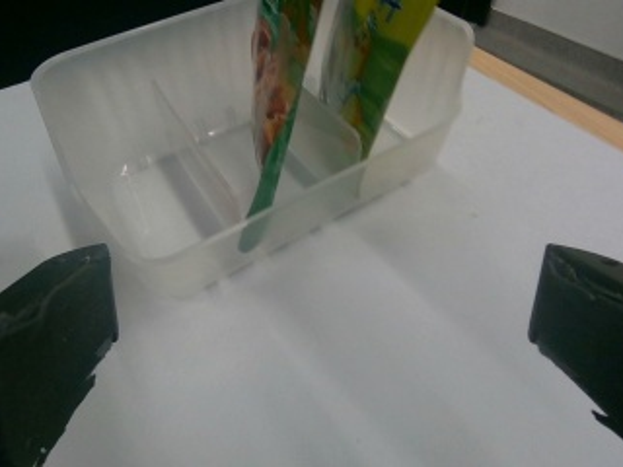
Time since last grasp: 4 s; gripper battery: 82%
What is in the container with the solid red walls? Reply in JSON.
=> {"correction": "The container's walls are translucent and whitish, not solid red", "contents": "two colourful packets"}
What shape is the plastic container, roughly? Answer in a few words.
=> Rectangular with rounded corners
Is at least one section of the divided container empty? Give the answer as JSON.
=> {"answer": "yes"}
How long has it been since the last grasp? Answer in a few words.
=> 4 seconds
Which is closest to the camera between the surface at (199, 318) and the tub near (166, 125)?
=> surface at (199, 318)
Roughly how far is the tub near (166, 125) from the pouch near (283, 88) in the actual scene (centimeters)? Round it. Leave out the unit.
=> 14
